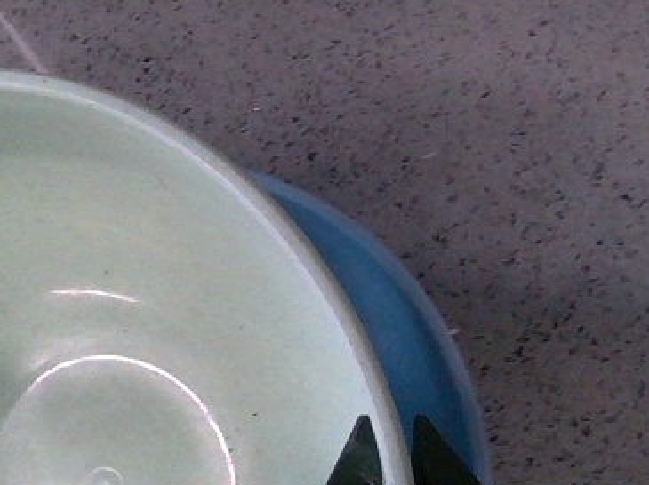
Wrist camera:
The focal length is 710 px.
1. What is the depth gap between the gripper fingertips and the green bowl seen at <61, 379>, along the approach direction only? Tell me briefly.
0.036 meters more.
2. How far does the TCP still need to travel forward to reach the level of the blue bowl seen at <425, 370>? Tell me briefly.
Around 0.053 meters to go.
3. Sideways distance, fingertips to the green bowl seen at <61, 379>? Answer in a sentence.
It's 0.058 meters to the left.
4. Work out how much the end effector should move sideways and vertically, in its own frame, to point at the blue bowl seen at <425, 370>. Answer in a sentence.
Move 0.017 meters to the right and 0.029 meters down.
